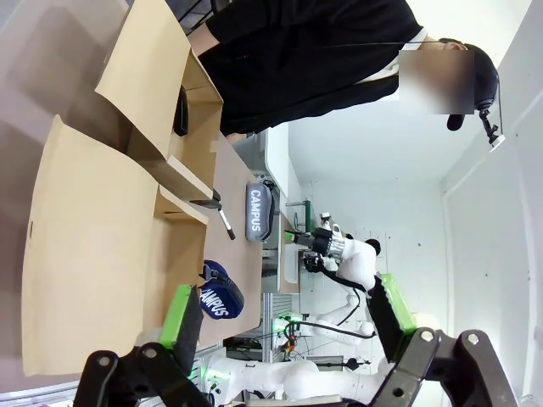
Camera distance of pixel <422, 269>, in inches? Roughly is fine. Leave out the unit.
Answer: 130
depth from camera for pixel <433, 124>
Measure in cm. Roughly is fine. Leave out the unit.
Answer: 259
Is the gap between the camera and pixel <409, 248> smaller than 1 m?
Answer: no
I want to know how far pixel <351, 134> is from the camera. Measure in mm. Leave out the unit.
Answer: 2924
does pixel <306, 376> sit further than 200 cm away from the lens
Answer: no
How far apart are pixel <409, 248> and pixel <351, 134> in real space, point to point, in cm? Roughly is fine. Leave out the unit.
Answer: 155
